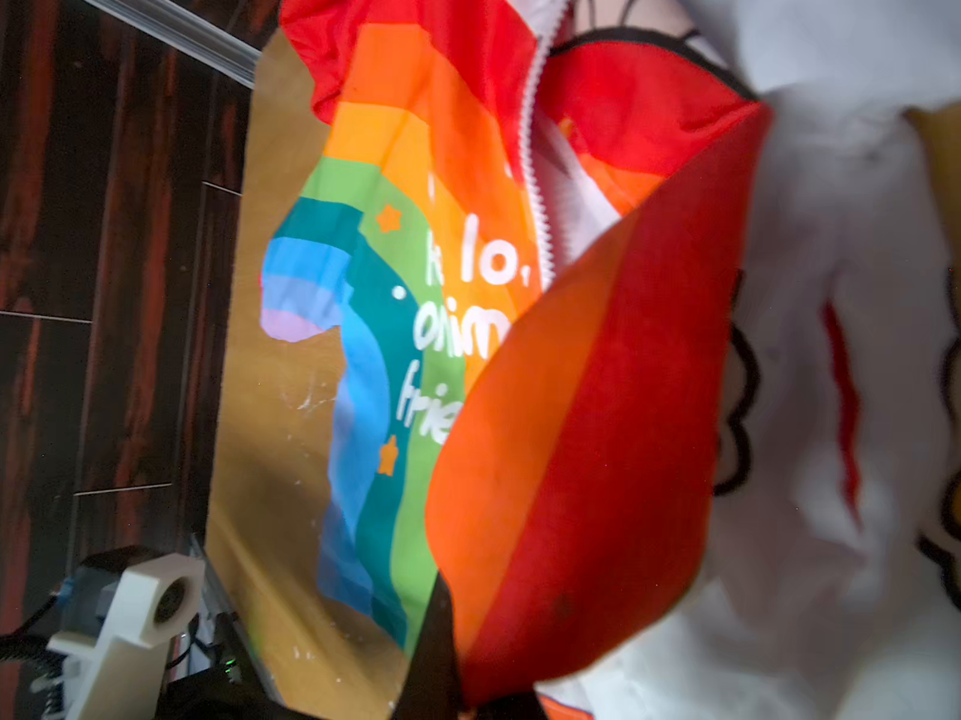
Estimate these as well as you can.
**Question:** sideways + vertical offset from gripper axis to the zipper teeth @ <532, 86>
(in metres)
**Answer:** 0.030 metres to the right / 0.105 metres up.

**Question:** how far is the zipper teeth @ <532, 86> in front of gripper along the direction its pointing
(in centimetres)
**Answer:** ~12.1 centimetres.

